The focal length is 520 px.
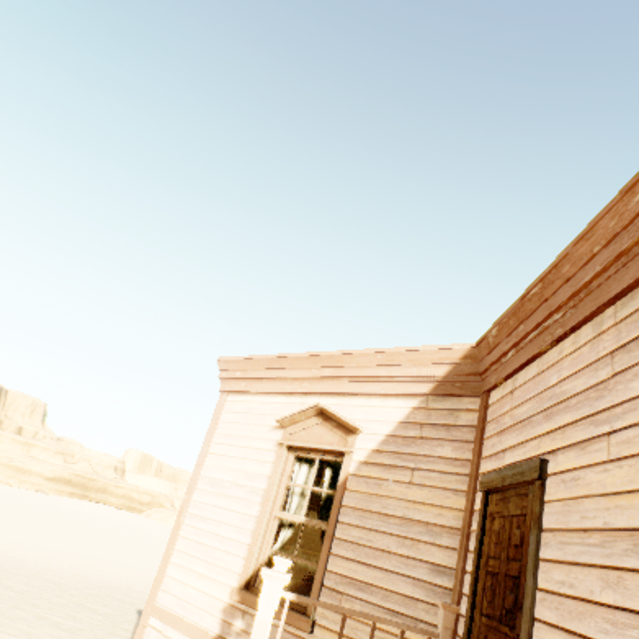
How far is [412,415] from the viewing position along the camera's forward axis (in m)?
5.65

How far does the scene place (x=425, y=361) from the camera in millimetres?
5666

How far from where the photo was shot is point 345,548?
215 inches

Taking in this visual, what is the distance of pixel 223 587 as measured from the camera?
6.38m

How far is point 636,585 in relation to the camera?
2.20m

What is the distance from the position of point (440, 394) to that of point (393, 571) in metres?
1.76

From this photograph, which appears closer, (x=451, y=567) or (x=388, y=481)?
(x=451, y=567)

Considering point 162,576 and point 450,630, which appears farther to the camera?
point 162,576

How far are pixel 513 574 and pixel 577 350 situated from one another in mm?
1549

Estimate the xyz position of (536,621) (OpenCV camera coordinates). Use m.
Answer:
(1.26, 1.75, 2.98)

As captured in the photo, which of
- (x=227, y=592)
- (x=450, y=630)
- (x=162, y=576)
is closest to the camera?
(x=450, y=630)

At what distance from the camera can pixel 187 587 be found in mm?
6800

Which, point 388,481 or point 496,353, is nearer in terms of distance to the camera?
point 496,353

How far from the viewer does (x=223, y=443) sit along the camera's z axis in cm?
766

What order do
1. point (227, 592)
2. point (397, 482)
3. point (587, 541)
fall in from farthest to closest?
point (227, 592) > point (397, 482) > point (587, 541)

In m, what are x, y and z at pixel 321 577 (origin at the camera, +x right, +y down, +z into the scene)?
(0.04, 2.68, 5.48)

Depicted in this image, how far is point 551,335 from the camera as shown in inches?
145

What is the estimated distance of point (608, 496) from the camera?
257 cm

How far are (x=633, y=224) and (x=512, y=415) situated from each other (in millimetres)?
1968

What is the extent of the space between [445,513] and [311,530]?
4.65 metres

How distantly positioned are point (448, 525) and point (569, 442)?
2.08 m

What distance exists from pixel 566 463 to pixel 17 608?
920 inches

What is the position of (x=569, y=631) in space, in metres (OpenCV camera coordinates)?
(1.28, 1.59, 2.63)
